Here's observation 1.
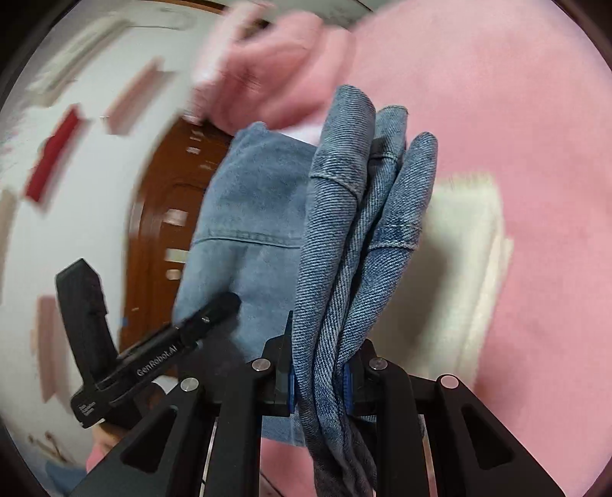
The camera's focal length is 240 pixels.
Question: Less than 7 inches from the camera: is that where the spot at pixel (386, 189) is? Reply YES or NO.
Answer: YES

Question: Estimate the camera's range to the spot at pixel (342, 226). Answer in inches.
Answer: 3.0

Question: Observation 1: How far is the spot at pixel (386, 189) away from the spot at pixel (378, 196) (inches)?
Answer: 0.2

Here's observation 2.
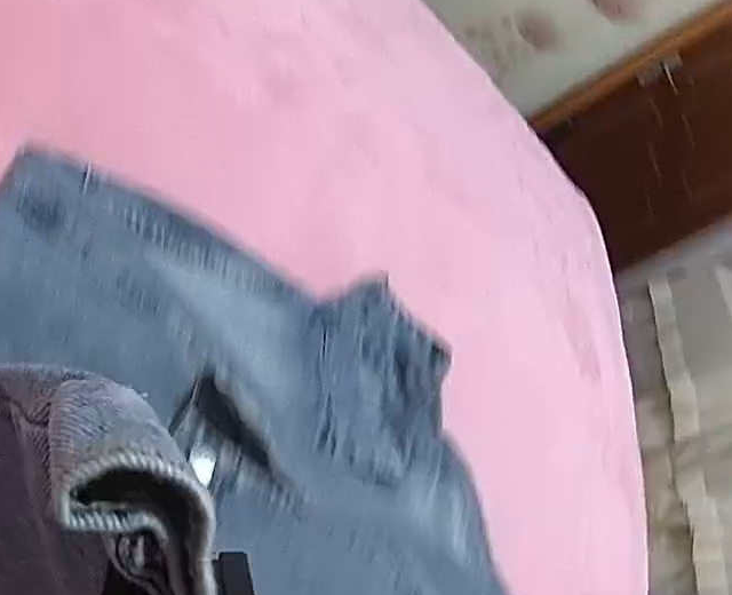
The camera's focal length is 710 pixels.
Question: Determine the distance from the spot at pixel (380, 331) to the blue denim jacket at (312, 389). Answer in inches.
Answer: 5.4

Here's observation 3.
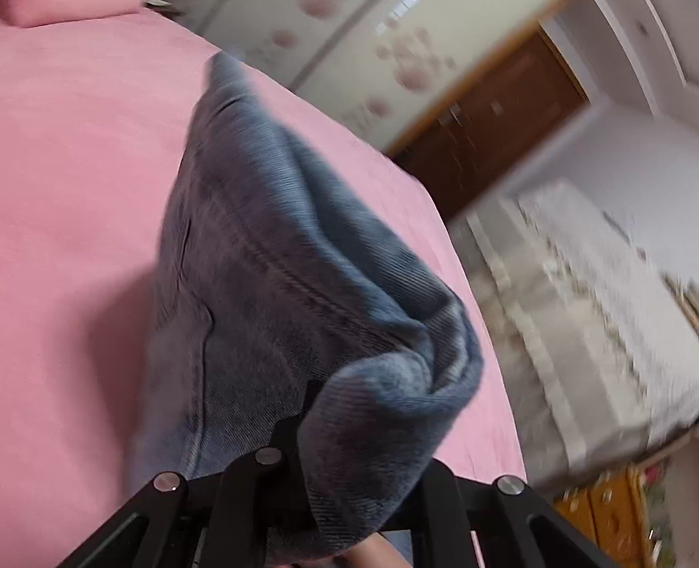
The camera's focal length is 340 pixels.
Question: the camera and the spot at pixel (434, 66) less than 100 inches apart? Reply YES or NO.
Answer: YES

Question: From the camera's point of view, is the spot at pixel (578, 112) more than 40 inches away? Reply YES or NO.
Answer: YES

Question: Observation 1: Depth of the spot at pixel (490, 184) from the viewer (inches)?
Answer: 6.8

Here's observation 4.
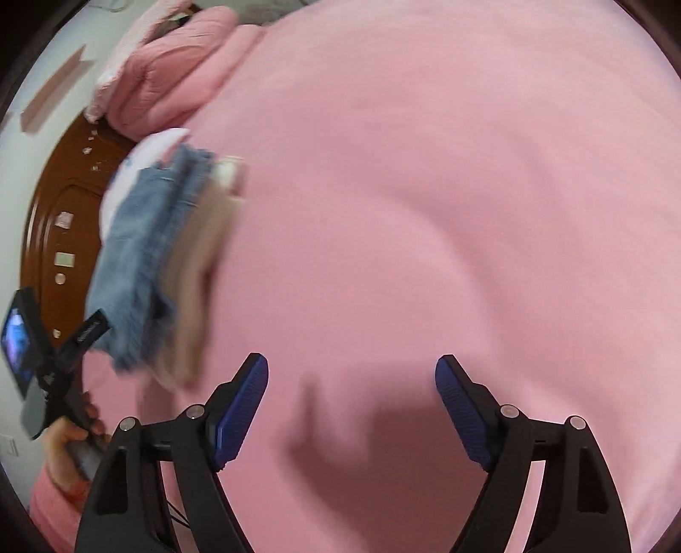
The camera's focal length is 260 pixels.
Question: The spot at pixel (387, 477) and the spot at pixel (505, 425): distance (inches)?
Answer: 3.4

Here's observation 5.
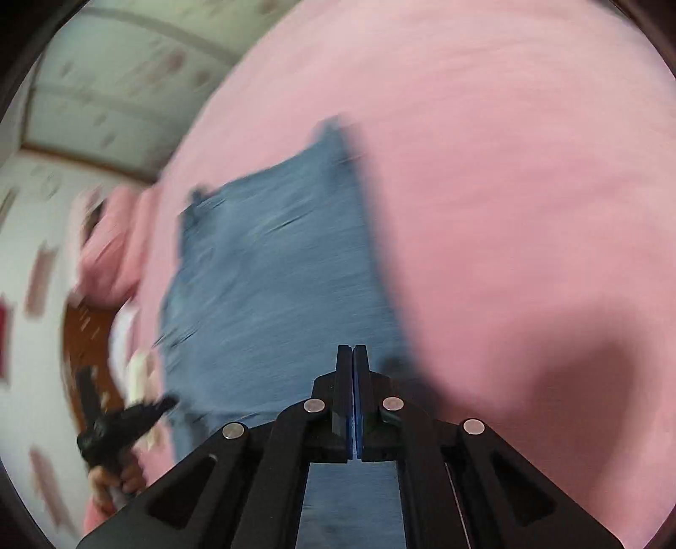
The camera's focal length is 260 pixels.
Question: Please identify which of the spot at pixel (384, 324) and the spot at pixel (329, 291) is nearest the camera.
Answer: spot at pixel (384, 324)

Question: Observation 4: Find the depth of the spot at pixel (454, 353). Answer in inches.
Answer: 4.6

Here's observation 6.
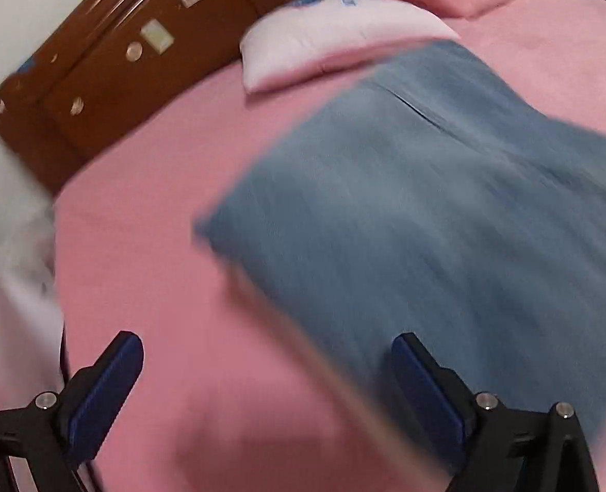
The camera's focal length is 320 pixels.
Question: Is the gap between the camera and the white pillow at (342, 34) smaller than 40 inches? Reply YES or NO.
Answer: YES

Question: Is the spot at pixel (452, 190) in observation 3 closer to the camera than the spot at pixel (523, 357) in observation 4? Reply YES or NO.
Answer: NO

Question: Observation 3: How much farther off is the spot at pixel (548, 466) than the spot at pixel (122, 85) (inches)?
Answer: 23.4

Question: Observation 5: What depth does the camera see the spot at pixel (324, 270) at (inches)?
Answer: 7.0

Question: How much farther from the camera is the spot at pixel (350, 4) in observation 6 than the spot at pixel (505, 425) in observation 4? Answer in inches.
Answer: 16.2

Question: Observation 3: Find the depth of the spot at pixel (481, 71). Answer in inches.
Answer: 68.4

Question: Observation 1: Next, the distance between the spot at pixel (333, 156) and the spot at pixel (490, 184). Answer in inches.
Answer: 8.0

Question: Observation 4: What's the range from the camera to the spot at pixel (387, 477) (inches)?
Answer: 4.5

